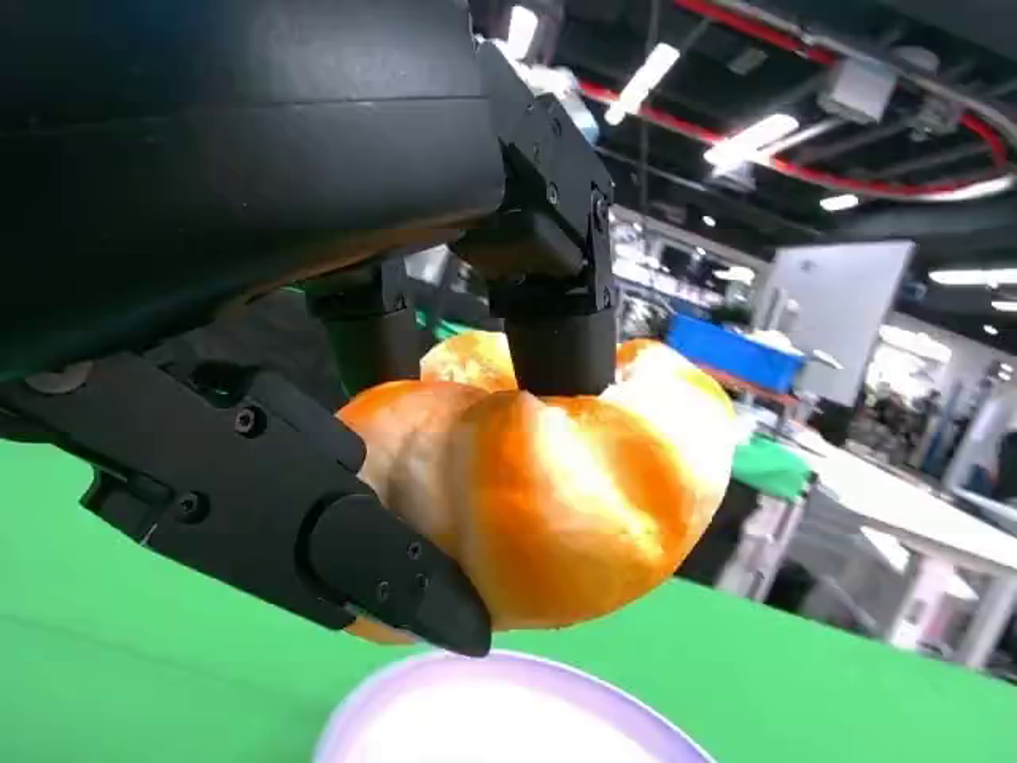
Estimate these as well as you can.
how long the blue box in real life
Roughly is fine. Tell me briefly.
End to end, the blue box spans about 24 centimeters.
Estimate depth: the blue box. Roughly is fine. Tell me briefly.
From the viewpoint of this photo, the blue box is 114 centimeters away.
Set the gripper width for the blue box: how wide is it? Roughly is fine. Tell me briefly.
The blue box is roughly 7 centimeters across.
